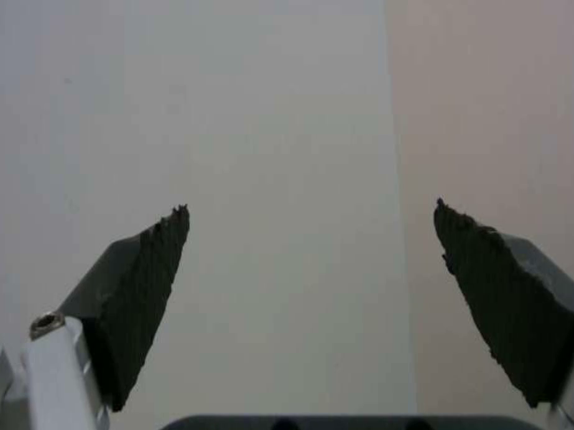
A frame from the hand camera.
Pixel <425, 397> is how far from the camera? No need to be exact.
About 849mm.
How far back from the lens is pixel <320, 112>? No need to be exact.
906mm from the camera.
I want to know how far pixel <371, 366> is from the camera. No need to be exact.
It's 844mm away.
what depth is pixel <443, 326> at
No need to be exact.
876mm, roughly.
